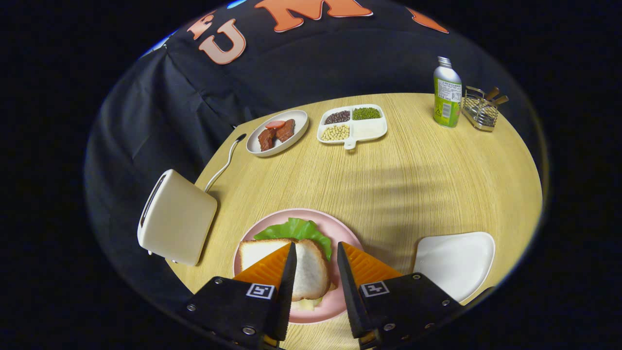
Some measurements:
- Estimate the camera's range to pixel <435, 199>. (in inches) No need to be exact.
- Around 7 in.
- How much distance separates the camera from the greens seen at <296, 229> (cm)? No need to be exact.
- Roughly 22 cm.
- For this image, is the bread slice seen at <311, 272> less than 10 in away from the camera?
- yes
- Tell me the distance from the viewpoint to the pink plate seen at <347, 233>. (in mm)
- It's roughly 178 mm from the lens.
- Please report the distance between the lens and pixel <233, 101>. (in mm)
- Approximately 776 mm.
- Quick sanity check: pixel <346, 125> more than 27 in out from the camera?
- no
